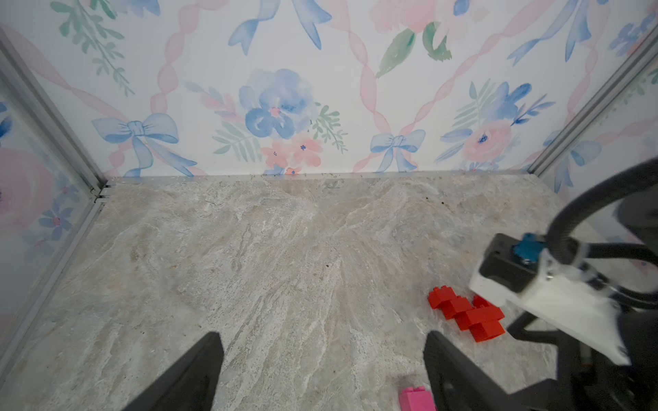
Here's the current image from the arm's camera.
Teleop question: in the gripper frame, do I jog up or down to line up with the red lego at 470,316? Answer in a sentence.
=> For pointing at the red lego at 470,316, the required vertical shift in the gripper's own frame is down.
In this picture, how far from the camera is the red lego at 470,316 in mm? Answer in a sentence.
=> The red lego at 470,316 has a depth from the camera of 358 millimetres.
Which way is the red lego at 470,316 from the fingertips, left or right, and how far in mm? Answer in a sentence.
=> The off-center distance of the red lego at 470,316 from the gripper centerline is 227 millimetres to the right.
